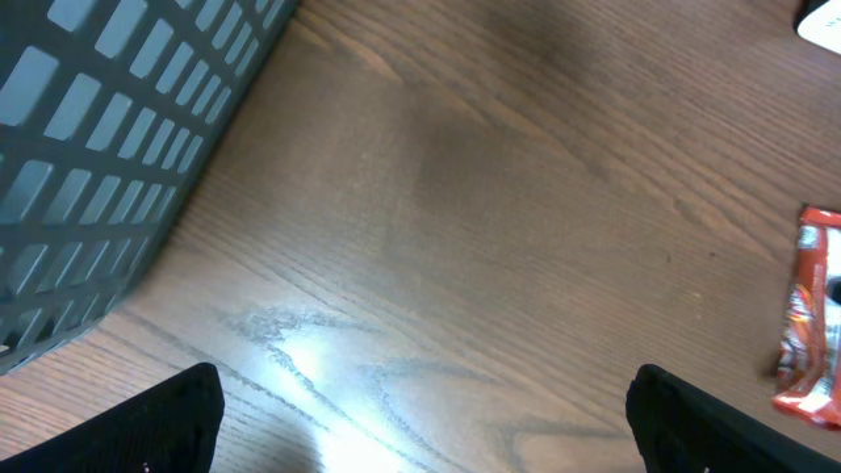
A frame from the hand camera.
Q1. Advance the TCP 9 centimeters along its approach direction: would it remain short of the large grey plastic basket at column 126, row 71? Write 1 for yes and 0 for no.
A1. 1

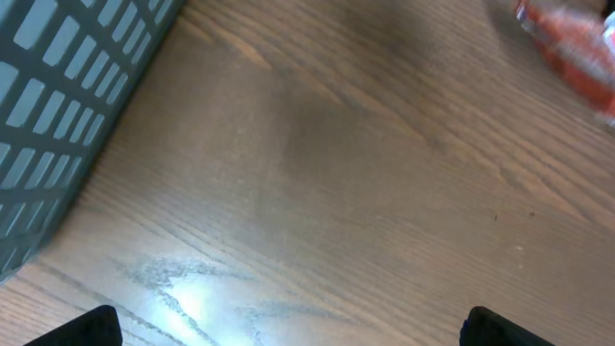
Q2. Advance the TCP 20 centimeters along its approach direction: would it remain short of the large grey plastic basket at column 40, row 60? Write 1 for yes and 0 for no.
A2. 0

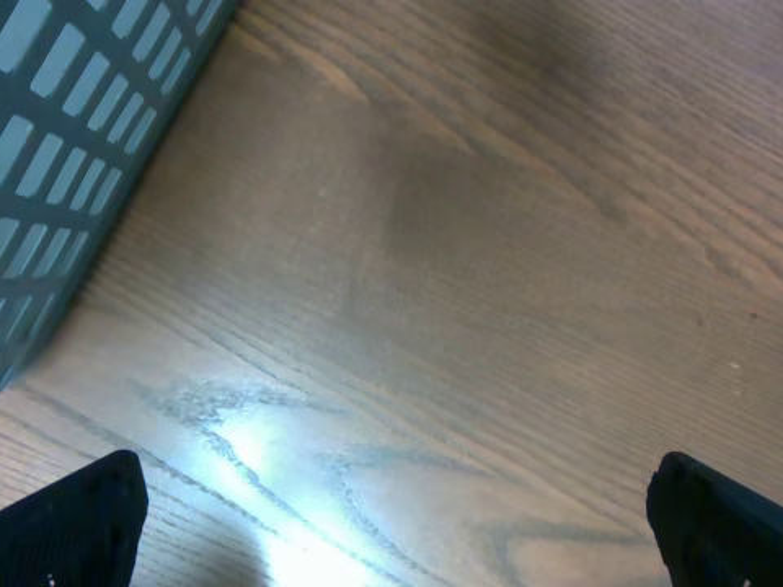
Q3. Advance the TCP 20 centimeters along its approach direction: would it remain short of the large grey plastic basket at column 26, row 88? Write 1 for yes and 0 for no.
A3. 0

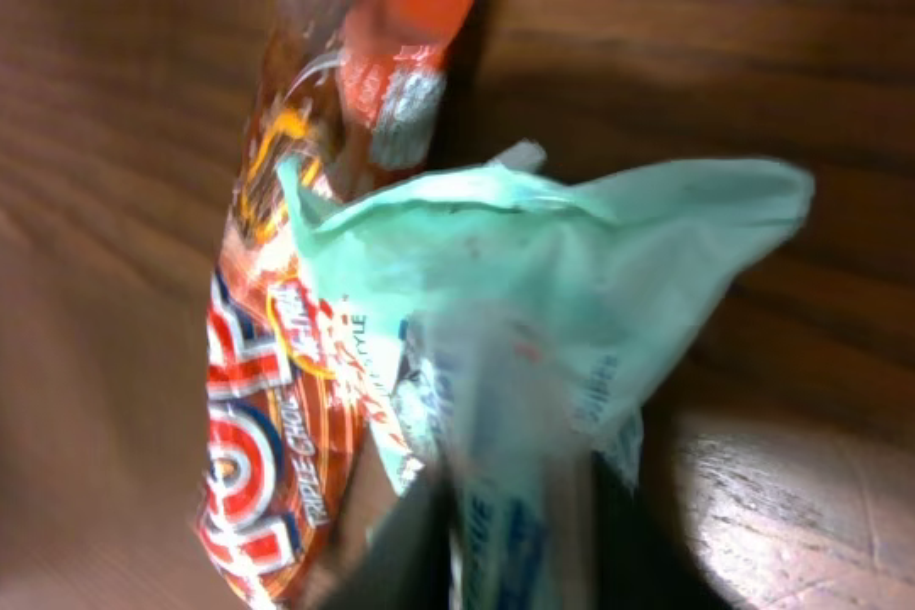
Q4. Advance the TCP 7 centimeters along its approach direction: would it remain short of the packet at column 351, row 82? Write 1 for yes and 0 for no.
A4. 0

